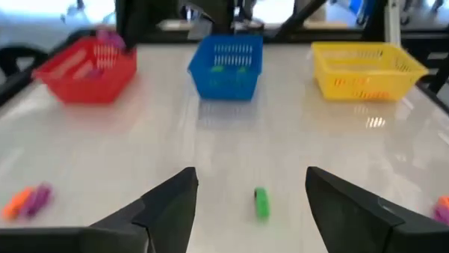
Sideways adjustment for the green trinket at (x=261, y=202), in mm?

Right 23 millimeters.

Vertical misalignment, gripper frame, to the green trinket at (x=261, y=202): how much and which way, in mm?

Down 96 millimeters.

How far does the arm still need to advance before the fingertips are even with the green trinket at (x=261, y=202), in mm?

119 millimeters.

